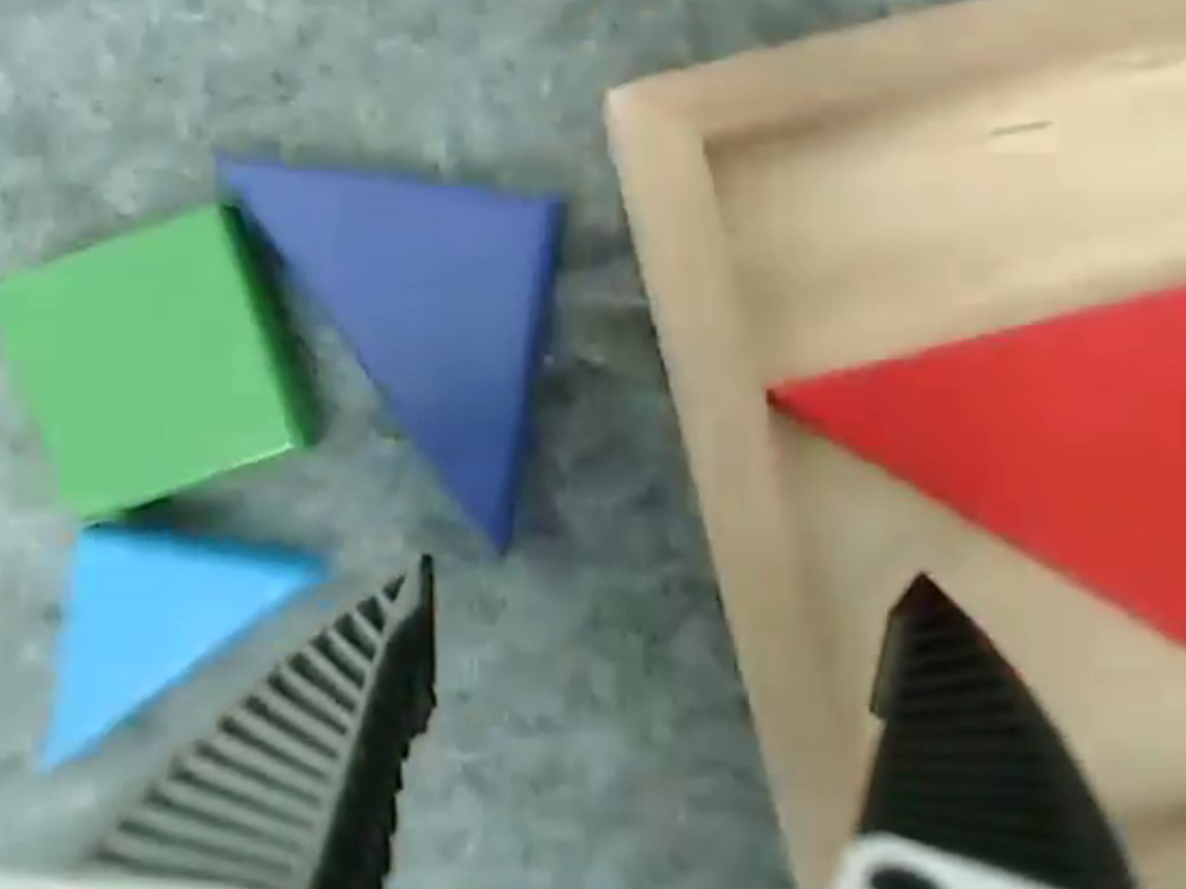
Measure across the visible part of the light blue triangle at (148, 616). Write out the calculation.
True size ~ 2.4 cm
Opposite edges: (84, 529), (187, 670)
Apparent size = sqrt((187 - 84)**2 + (670 - 529)**2) = 175 px
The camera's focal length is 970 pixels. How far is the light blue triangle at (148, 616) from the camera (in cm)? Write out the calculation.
Distance = focal length * true size / apparent size = 970 * 2.4 / 175 = 13.3 cm
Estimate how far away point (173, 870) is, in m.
0.077
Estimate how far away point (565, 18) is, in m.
0.137
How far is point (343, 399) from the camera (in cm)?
14.0
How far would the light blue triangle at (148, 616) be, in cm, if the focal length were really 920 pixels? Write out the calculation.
Distance = focal length * true size / apparent size = 920 * 2.4 / 175 = 12.6 cm
